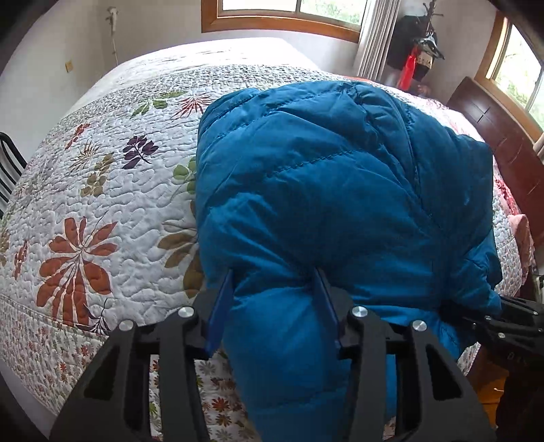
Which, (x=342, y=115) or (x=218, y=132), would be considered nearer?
(x=342, y=115)

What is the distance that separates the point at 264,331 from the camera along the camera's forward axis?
9.7 cm

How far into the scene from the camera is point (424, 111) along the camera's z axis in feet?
1.453

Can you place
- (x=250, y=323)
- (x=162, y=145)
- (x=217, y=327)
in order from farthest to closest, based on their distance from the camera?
(x=162, y=145)
(x=250, y=323)
(x=217, y=327)

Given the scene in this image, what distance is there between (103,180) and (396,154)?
0.353 meters

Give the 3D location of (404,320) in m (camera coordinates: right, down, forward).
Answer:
(0.082, 0.060, 0.101)

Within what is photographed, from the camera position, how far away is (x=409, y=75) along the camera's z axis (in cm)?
136.1

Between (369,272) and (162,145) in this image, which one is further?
(162,145)

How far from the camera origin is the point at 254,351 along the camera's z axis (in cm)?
9.5

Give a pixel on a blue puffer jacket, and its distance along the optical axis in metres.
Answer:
(333, 190), 0.117 metres

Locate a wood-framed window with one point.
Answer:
(282, 16)

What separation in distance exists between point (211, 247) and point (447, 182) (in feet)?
0.567

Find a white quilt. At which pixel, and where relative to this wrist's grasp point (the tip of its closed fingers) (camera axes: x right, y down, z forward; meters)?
(113, 190), offset (-0.218, -0.080, 0.090)

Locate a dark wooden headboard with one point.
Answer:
(503, 135)

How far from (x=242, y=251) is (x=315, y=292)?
0.153ft

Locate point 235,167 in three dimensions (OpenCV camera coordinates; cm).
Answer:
(-2.5, -3.8, 13.4)

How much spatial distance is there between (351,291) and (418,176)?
0.309ft

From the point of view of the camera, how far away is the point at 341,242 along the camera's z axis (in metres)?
0.116

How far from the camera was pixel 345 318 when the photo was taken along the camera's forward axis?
2.91 inches

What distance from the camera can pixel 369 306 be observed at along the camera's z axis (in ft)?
0.352

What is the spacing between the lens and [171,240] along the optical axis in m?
0.190
